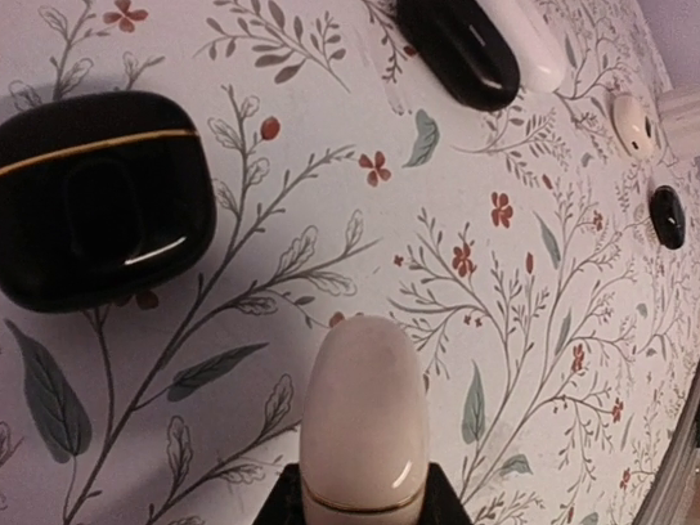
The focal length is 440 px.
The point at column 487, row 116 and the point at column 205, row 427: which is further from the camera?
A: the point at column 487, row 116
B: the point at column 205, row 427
A
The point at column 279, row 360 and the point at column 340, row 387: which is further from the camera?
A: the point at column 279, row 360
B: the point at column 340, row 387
A
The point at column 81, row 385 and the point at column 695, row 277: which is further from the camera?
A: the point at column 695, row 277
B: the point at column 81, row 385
A
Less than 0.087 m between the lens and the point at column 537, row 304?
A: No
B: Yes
A
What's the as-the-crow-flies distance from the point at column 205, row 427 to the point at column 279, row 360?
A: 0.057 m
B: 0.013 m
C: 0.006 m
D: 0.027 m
D
